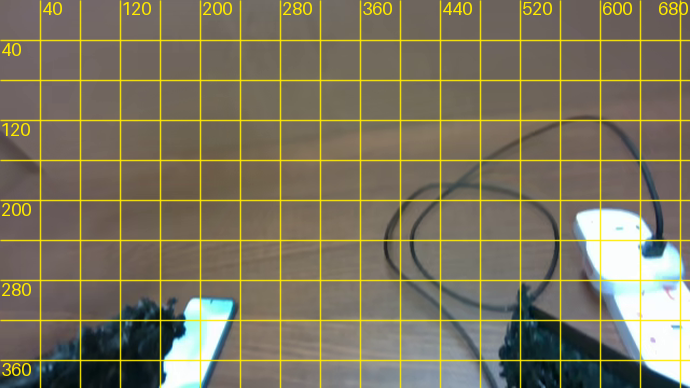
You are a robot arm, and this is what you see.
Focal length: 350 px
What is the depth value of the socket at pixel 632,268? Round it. around 12 inches
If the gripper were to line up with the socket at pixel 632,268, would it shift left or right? right
